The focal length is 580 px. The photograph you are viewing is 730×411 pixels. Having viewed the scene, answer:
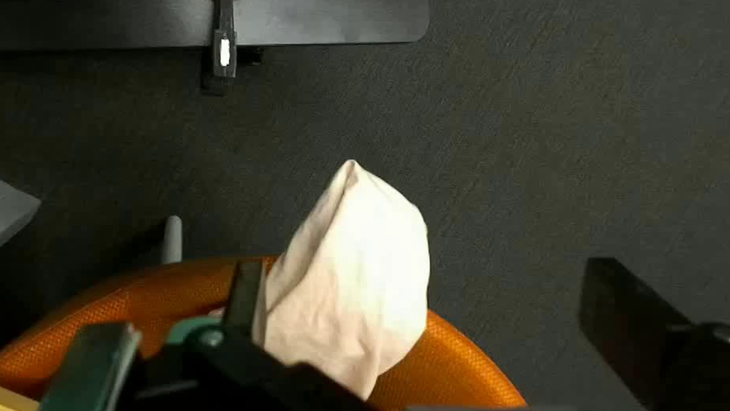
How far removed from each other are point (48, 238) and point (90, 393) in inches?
47.82

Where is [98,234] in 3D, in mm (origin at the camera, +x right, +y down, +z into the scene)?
(-551, 61, 1170)

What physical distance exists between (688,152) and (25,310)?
1.514m

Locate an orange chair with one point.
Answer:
[465,378]

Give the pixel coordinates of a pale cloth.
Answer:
[363, 274]

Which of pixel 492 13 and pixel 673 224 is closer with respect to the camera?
pixel 492 13

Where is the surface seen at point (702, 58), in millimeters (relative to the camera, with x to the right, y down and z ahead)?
(752, -328, 1373)

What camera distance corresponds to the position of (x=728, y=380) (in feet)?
0.327

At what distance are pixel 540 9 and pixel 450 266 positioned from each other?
57.9cm

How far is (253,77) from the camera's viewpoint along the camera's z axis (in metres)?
1.172

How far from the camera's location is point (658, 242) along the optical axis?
1448 mm

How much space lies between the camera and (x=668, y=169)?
141.3 cm

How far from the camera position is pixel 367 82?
1217 mm

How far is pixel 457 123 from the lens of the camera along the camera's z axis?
1271 millimetres

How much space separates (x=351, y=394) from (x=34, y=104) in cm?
121.7

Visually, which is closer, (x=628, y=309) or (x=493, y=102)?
(x=628, y=309)

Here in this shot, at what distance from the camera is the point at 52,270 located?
1161 mm

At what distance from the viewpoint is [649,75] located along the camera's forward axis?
1351 millimetres
